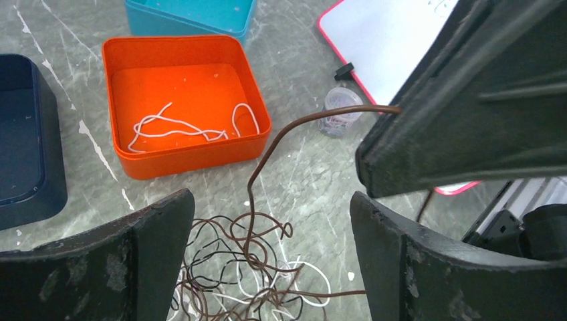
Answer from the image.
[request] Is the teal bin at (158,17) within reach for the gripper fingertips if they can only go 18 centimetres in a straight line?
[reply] no
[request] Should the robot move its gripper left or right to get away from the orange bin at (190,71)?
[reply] right
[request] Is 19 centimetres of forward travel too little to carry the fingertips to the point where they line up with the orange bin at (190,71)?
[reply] yes
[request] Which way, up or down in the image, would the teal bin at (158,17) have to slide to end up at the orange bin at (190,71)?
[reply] down
